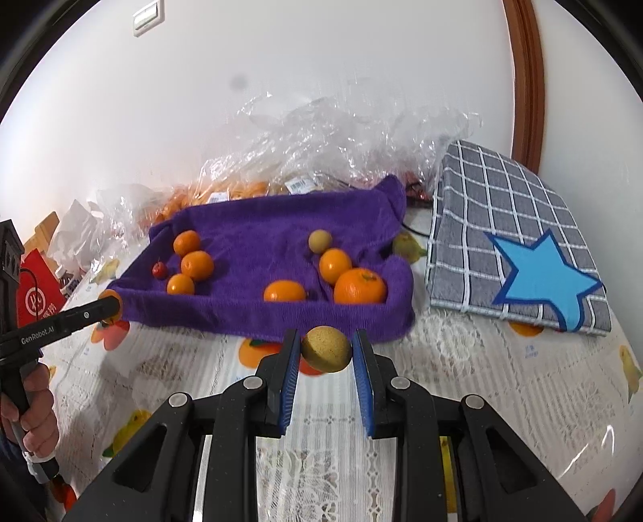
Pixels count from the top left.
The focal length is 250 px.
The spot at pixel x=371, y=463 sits 12.0cm from the camera.
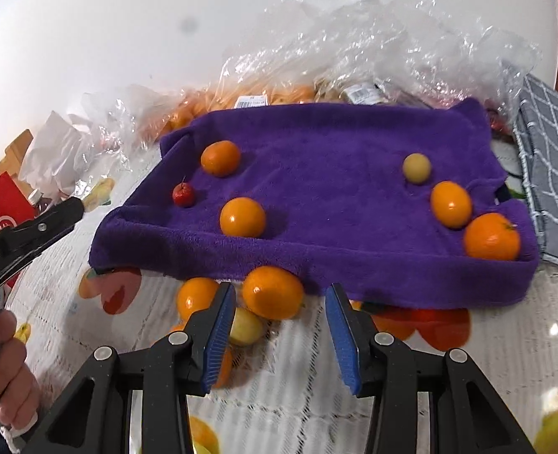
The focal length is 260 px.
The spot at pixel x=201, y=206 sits 23.4cm from the camera.
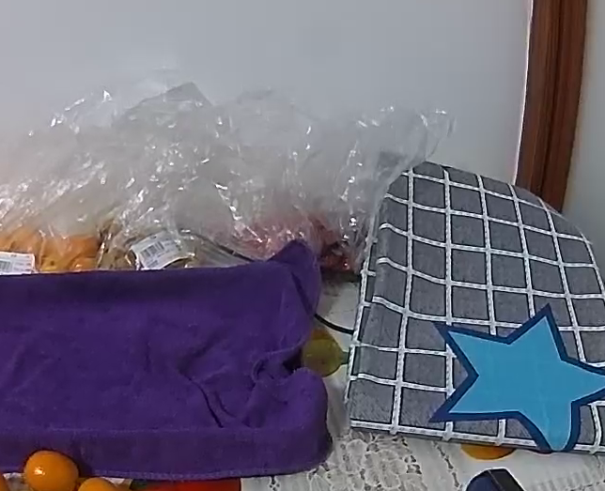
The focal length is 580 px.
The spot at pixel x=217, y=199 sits 58.4cm from the camera.
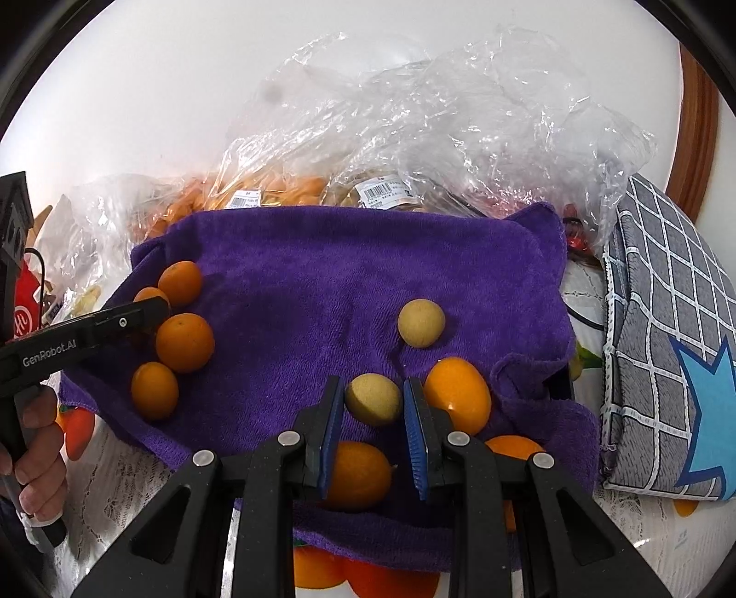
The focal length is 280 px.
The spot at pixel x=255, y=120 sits 27.0cm from the camera.
